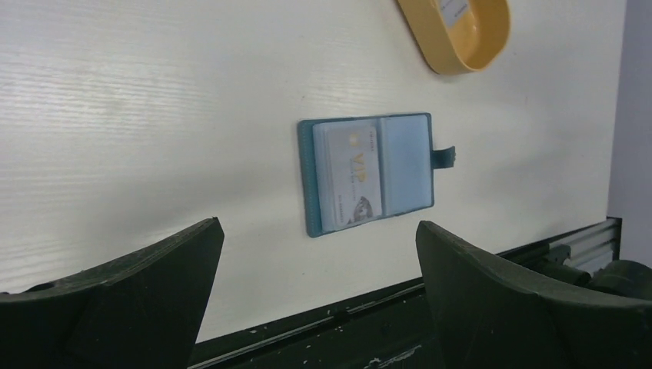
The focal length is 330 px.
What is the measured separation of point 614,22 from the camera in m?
0.570

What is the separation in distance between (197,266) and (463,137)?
0.357 metres

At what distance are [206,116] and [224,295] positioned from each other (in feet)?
0.464

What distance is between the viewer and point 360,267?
13.33 inches

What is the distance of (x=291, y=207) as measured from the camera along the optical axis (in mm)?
290

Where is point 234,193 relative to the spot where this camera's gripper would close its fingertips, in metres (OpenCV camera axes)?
(-0.071, -0.013, 0.114)

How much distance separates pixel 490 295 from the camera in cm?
8.0

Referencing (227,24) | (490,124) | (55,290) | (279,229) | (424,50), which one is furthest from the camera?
(490,124)

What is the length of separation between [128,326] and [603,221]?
0.801 metres

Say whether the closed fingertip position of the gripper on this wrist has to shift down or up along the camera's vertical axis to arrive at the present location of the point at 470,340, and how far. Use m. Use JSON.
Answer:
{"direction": "down", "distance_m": 0.026}

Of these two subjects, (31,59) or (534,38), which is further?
(534,38)

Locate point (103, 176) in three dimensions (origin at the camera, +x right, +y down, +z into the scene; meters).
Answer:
(-0.149, -0.008, 0.217)

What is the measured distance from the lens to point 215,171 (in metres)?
0.254

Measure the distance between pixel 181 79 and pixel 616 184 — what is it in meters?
0.795

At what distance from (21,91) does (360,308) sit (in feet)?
1.046

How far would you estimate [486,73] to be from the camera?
408 millimetres

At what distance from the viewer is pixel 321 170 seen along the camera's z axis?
11.32 inches

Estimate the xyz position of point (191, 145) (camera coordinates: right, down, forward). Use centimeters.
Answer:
(-10.2, -3.1, 24.3)

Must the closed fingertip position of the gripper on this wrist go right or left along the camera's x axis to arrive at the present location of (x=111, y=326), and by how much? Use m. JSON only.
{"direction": "left", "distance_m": 0.045}

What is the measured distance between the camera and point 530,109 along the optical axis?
46.5 cm

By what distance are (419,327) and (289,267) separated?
0.195m

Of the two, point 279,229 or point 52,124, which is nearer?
point 52,124

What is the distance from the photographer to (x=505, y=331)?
2.87 inches

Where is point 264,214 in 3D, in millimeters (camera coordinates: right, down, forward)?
(-55, 22, 278)

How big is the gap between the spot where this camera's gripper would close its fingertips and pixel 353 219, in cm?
16.1

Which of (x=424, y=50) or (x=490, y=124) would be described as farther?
(x=490, y=124)

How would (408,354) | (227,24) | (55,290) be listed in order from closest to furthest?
(55,290) < (227,24) < (408,354)
